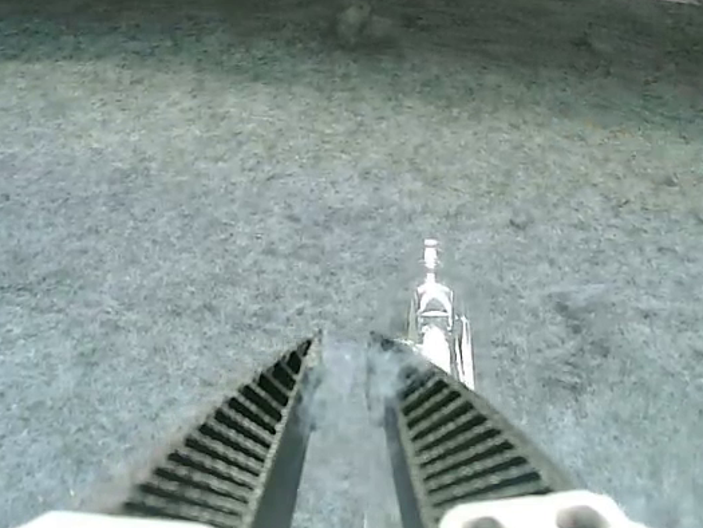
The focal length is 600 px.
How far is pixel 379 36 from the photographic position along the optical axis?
36.9 cm

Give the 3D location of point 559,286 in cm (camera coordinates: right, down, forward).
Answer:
(9.1, 1.0, 26.3)

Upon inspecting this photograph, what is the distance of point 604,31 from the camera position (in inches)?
15.36

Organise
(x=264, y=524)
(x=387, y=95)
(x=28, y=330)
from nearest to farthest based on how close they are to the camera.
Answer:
1. (x=264, y=524)
2. (x=28, y=330)
3. (x=387, y=95)

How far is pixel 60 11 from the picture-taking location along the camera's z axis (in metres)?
0.364

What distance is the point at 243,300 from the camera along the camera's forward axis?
0.815 feet

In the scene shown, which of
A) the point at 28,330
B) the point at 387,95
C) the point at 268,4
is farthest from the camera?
the point at 268,4

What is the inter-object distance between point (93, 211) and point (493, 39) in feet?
0.848

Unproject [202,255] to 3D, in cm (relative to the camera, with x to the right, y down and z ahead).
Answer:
(-6.4, -0.4, 26.1)

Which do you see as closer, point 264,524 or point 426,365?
point 264,524

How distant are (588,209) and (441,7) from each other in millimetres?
185

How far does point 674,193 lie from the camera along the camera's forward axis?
303mm

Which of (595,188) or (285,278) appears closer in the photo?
(285,278)

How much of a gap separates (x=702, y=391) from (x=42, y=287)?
0.869 feet

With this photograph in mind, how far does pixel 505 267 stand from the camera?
26.8cm

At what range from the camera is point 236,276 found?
10.06 inches

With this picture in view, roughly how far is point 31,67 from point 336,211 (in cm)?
19.3

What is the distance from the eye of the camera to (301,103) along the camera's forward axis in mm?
327

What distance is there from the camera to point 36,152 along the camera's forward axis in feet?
0.959

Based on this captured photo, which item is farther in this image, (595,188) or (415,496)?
(595,188)

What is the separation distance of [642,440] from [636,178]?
0.143 m

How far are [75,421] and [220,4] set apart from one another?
0.273m

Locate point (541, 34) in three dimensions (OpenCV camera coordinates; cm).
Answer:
(12.2, -14.7, 38.4)
